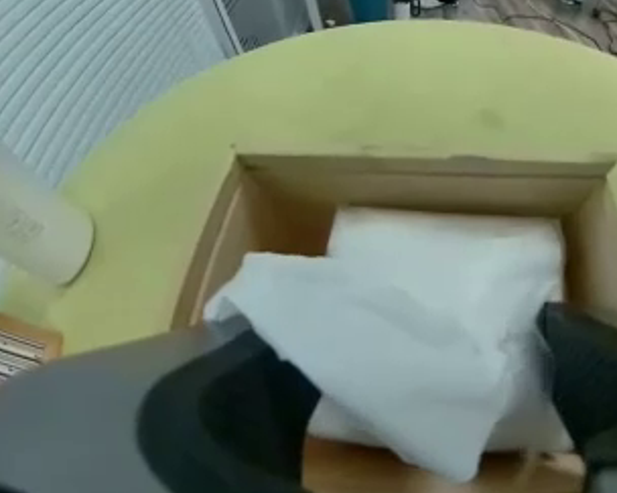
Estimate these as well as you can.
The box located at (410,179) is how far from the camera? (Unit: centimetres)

11.1 centimetres.

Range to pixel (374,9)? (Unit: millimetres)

The camera is 1175 millimetres from pixel (374,9).

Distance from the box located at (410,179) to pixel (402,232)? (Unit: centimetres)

2.3 centimetres

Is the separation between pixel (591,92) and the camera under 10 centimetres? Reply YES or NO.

NO

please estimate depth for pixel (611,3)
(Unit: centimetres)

Its depth is about 96.7 centimetres.

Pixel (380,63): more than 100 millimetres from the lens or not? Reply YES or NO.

YES

